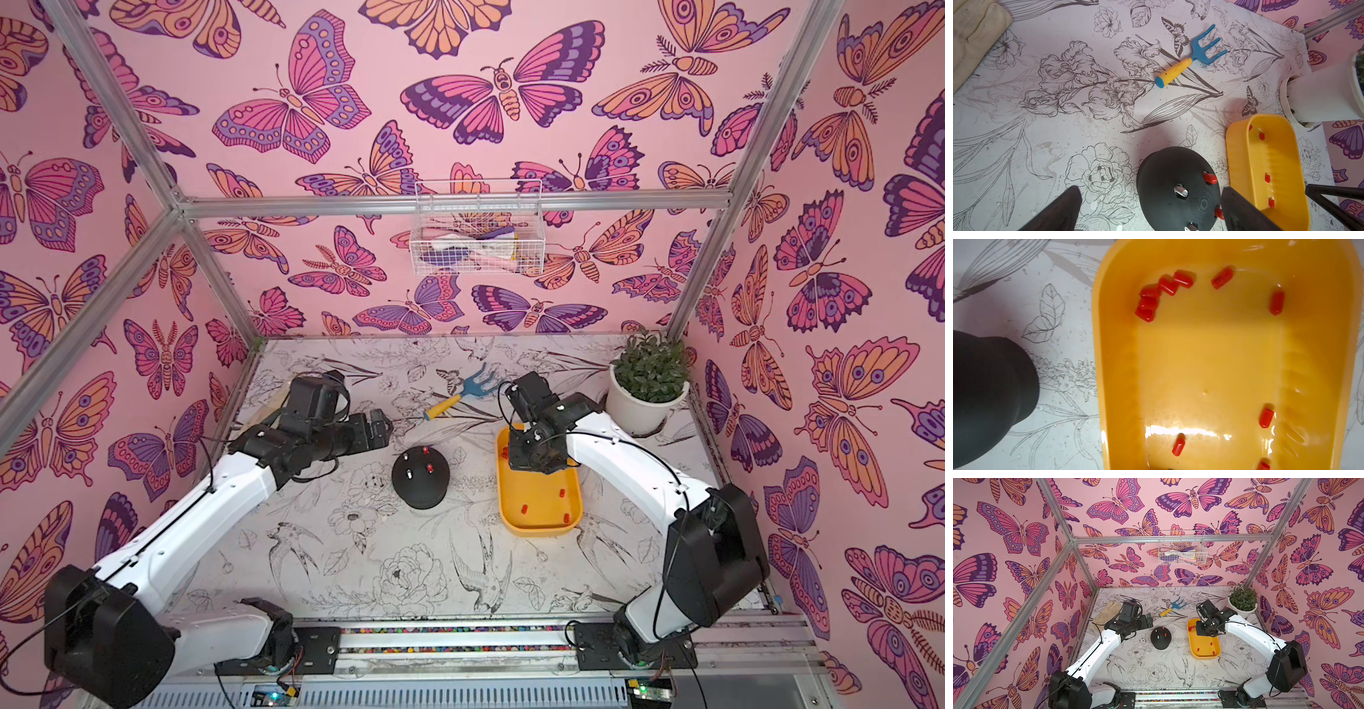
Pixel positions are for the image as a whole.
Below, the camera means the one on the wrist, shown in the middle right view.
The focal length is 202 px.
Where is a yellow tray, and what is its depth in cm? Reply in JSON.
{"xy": [1101, 379], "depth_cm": 14.7}
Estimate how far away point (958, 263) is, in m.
0.224
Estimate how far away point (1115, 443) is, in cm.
16.7
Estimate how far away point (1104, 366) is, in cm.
14.8
